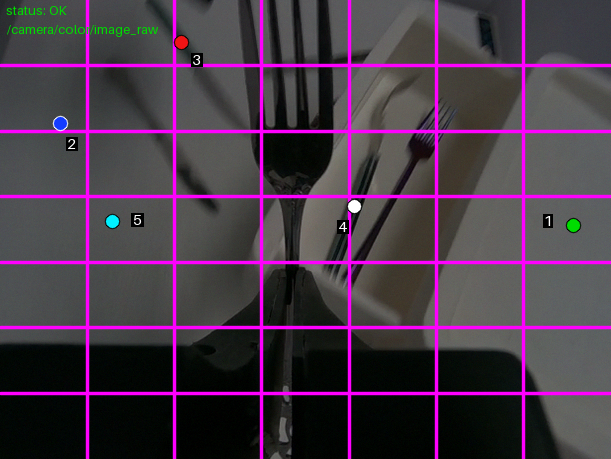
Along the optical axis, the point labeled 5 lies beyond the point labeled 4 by 109mm.
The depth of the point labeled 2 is 438mm.
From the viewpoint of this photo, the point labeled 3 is 512mm away.
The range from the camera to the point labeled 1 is 263mm.
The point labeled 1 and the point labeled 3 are 492mm apart.
